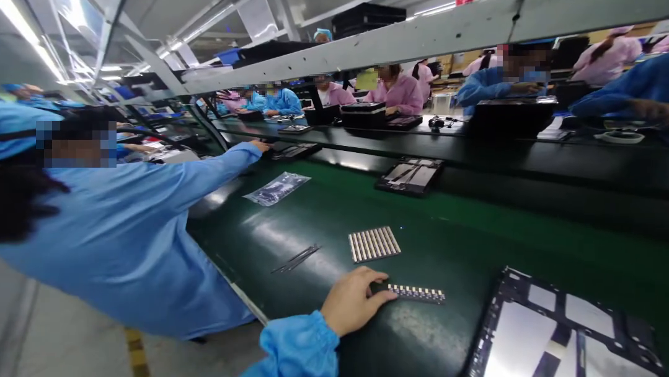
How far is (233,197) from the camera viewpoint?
0.730 metres

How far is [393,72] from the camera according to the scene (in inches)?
45.34

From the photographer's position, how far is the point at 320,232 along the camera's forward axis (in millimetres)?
491

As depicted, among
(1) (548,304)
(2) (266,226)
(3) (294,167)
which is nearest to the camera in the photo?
(1) (548,304)

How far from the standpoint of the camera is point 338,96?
5.150 feet

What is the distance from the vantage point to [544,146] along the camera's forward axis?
0.626 m

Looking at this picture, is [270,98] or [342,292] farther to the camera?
[270,98]

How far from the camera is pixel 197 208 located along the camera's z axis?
28.49 inches

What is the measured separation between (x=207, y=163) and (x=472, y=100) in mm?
1207

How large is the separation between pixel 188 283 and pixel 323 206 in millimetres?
513

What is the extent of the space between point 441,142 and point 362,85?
0.557 metres

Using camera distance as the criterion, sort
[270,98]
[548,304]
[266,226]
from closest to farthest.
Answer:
[548,304] < [266,226] < [270,98]

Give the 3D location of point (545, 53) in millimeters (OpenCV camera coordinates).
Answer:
(855, -725, 615)

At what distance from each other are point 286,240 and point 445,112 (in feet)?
11.629

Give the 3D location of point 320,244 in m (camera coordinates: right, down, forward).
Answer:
(-0.028, 0.169, 0.471)

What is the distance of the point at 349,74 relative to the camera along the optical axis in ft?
1.462

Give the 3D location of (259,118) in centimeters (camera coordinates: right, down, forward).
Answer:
(-76.9, -97.5, 204.8)

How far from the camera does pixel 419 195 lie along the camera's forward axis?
1.652ft

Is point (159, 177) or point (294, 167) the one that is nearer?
point (159, 177)

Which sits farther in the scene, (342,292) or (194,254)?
(194,254)

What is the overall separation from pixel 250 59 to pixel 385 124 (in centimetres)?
78.8

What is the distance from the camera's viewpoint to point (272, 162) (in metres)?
0.925

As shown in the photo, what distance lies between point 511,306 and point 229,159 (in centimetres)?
88.4
